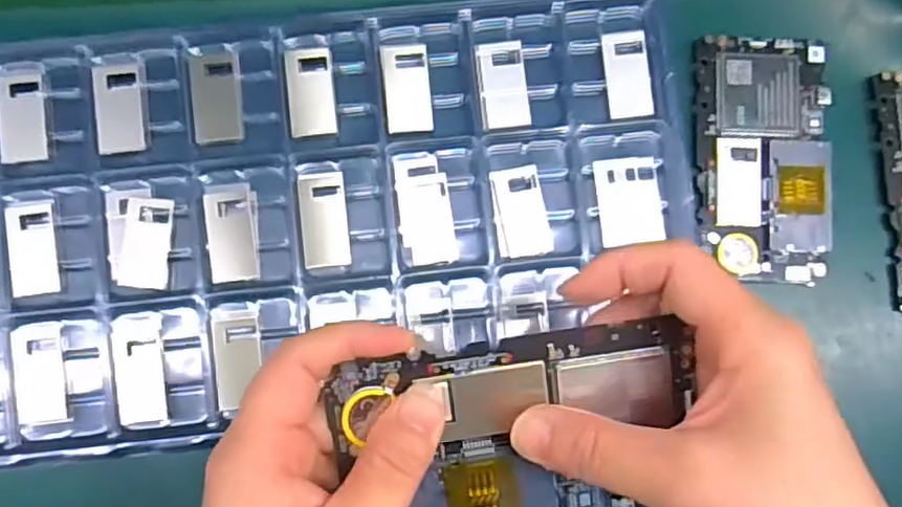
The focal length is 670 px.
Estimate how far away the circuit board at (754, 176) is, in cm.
34.0
